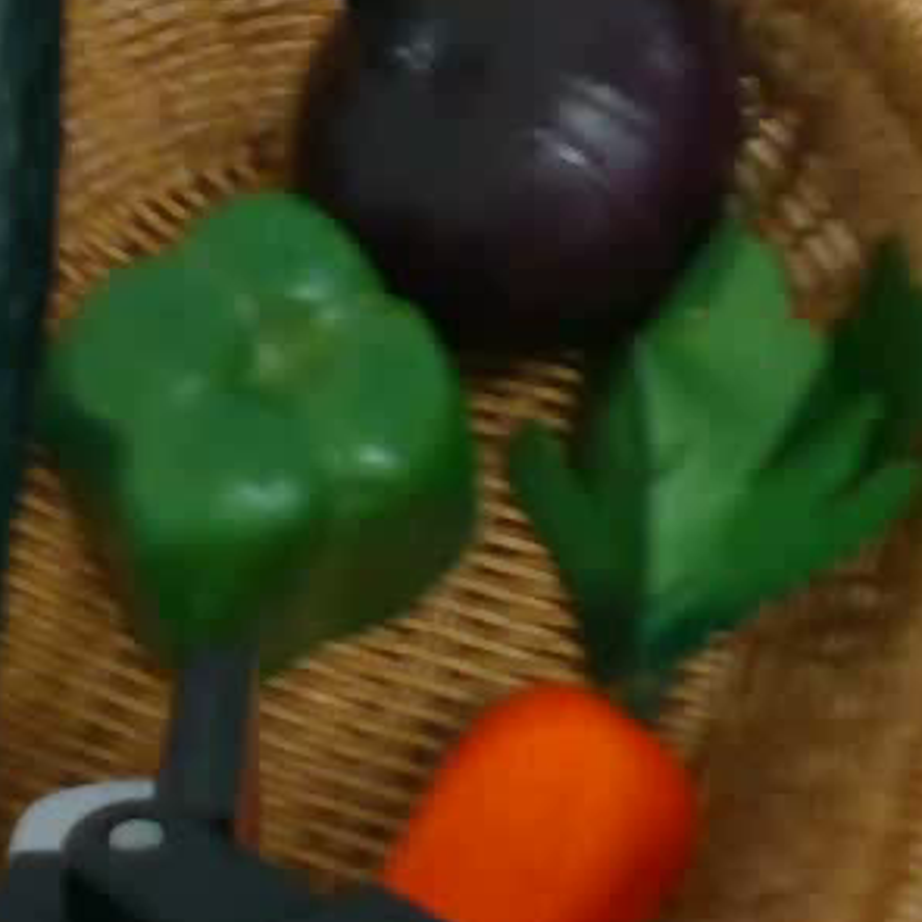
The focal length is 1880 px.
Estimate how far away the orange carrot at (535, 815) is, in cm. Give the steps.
True span ≈ 4.1 cm
Edges: (444, 758), (667, 898)
Span in pixels = √((667 − 444)² + (898 − 758)²) = 263 px
Distance = focal length × true span ÷ span in pixels = 1880 × 4.1 ÷ 263 = 29.3 cm
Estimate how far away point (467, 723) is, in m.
0.345
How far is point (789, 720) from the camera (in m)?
0.318
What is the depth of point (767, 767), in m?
0.316
